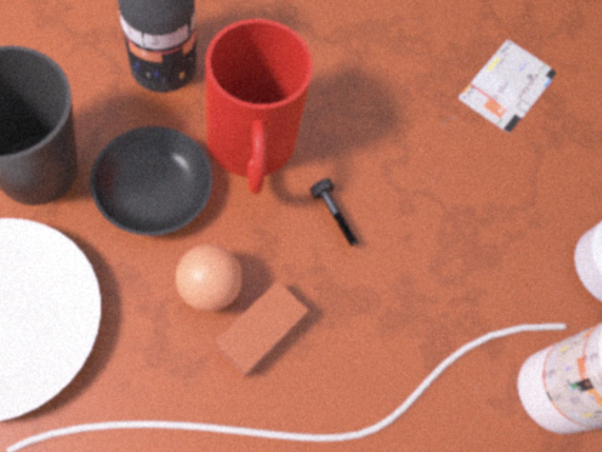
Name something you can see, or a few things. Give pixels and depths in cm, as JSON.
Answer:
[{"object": "bottle", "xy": [158, 17], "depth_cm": 48.6}, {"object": "bowl", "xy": [150, 180], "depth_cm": 53.8}, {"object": "bolt", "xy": [323, 193], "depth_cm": 54.3}, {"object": "mug", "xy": [255, 77], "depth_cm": 54.7}]

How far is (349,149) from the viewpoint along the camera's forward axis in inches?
22.64

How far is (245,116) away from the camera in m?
0.47

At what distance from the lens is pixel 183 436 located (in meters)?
0.47

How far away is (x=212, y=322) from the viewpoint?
0.51m

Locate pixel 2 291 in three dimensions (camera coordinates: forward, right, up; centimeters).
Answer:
(49.2, -21.9, -4.8)

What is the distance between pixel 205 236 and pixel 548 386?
266 mm

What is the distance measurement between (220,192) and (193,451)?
0.643ft

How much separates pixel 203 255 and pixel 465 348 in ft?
0.68

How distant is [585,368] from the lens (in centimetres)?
42.6

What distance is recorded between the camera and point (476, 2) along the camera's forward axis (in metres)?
0.65

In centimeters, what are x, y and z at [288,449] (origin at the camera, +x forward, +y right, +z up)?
(48.1, -0.9, -15.5)

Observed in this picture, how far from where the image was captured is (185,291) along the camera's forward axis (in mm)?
477

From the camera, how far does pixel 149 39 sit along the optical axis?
1.659 feet
